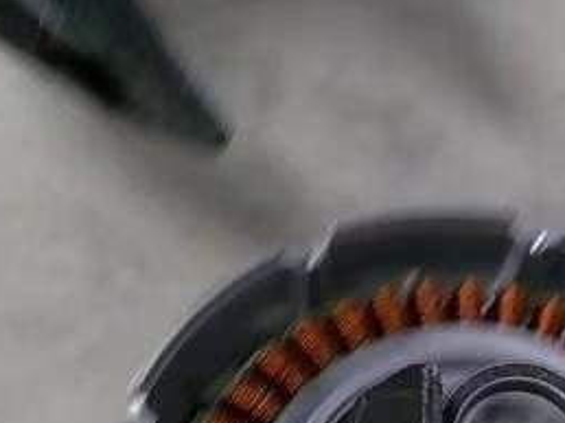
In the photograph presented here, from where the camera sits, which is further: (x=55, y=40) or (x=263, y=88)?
(x=263, y=88)

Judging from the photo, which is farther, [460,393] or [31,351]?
[31,351]

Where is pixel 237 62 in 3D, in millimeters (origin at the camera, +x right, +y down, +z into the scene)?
(-8, -30, 181)

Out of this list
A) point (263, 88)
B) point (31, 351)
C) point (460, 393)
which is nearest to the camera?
point (460, 393)

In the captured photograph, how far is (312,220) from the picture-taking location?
156 millimetres

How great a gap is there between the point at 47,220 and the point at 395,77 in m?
0.074

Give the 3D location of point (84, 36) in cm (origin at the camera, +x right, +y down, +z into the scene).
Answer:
(-2.4, -2.2, 11.5)

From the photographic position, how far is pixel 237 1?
0.633 feet

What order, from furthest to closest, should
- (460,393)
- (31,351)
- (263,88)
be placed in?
(263,88) → (31,351) → (460,393)

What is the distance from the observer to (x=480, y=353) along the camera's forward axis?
0.381ft

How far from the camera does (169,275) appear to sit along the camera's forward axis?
0.485 ft

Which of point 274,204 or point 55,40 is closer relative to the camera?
point 55,40

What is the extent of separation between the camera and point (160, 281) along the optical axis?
147 millimetres

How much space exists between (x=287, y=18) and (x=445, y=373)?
0.327 feet

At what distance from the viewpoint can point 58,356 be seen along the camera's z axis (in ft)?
0.451

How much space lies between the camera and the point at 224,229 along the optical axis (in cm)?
15.4

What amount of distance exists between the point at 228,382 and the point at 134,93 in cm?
3.9

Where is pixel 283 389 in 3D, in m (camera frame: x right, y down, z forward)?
(0.000, 0.023, 0.113)

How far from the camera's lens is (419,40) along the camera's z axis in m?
0.188

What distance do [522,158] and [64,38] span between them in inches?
3.58

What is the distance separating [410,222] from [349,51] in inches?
2.82

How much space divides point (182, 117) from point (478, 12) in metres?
0.101

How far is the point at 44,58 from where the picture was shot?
0.395 ft
